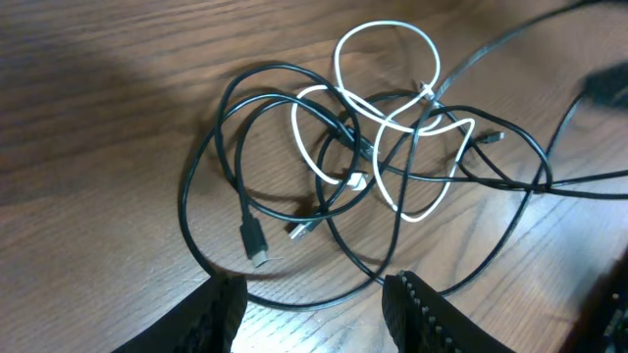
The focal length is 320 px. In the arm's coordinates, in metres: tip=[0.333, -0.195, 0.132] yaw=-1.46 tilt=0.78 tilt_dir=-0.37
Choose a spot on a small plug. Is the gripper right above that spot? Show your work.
Small plug: at (256, 246)
Spot straight below the gripper: (229, 263)
Offset right in the picture ≈ 0.017 m
Offset up in the picture ≈ 0.011 m
Picture right, in the arm's axes = (cos(yaw), sin(yaw)) = (cos(-1.46), sin(-1.46)) = (0.111, -0.994)
Picture up, in the arm's axes = (-sin(yaw), cos(yaw)) = (0.994, 0.111)
Move = offset right × picture right + offset up × picture up = 0.017 × (0.111, -0.994) + 0.011 × (0.994, 0.111) = (0.013, -0.016) m
Goal = tip + move = (0.333, -0.195) + (0.013, -0.016) = (0.346, -0.211) m
Length of the move = √(0.013² + (-0.016)²) = 0.021 m
Lined up (within 0.02 m)? 0.021 ≥ 0.02, so no
